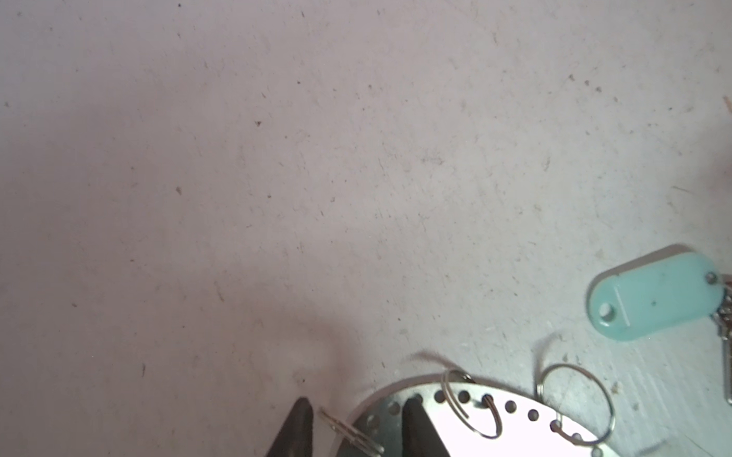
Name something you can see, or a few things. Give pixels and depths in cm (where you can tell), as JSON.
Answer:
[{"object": "keyring", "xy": [496, 420]}, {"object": "counter", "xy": [179, 131], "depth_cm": 12.5}]

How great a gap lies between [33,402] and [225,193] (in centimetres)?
9.0

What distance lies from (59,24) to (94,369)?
0.12 metres

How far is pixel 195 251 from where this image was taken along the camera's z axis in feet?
0.40

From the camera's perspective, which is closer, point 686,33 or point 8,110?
point 8,110

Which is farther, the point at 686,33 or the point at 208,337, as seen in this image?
the point at 686,33

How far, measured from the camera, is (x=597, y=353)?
0.13 meters

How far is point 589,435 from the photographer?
0.414ft

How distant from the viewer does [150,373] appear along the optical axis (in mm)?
118

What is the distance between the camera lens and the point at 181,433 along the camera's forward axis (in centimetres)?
11.7

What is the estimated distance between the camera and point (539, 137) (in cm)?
13.4

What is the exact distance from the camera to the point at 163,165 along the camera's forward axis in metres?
0.12

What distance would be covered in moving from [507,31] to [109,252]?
0.17 m

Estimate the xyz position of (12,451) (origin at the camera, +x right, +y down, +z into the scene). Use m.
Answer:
(-0.116, 0.068, 0.113)

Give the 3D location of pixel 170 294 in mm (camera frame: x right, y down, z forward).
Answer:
(-68, 21, 120)

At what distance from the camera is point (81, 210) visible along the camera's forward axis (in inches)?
4.74

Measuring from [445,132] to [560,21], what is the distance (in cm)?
6.4
